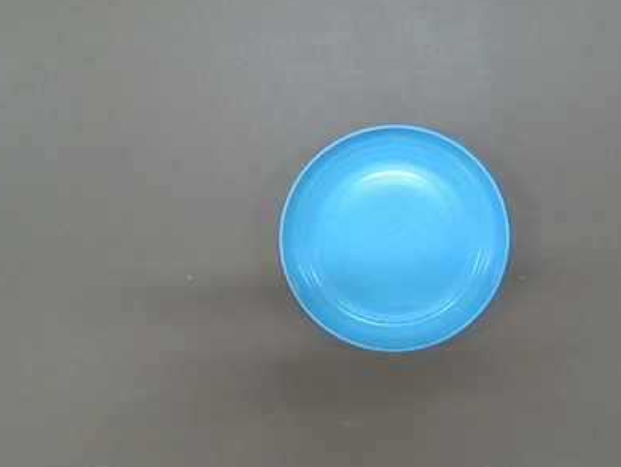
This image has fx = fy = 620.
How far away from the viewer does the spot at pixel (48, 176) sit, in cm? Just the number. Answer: 57.3
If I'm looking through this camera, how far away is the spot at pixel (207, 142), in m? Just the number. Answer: 0.555
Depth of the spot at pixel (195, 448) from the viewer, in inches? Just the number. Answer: 23.4
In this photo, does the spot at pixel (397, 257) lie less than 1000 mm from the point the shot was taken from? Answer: Yes.
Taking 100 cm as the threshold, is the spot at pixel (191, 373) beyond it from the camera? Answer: No.
